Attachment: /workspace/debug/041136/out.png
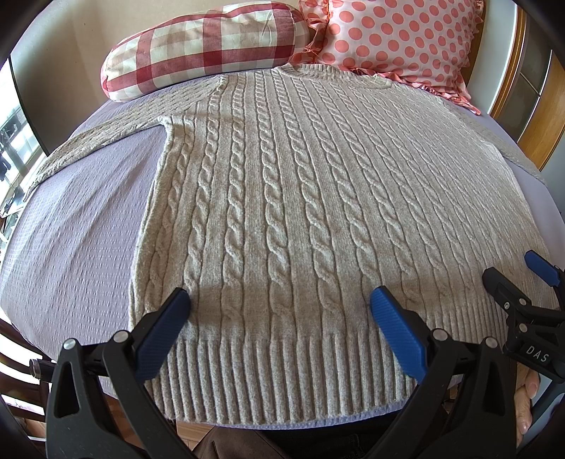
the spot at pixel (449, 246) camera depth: 12.2cm
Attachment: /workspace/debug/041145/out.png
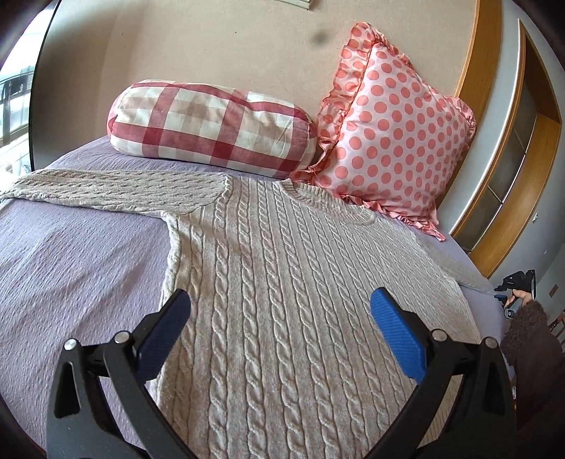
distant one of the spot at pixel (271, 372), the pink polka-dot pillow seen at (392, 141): the pink polka-dot pillow seen at (392, 141)
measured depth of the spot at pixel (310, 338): 16.3cm
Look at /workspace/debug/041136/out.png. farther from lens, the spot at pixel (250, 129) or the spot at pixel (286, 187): the spot at pixel (250, 129)
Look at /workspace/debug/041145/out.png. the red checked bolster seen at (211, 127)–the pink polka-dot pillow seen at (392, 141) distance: 37.0cm
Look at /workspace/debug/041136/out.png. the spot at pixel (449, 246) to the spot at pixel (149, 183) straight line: 24.6cm
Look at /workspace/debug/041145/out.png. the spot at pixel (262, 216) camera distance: 29.0cm
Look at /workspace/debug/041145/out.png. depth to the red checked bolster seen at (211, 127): 31.9cm
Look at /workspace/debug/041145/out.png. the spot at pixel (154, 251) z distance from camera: 18.5cm
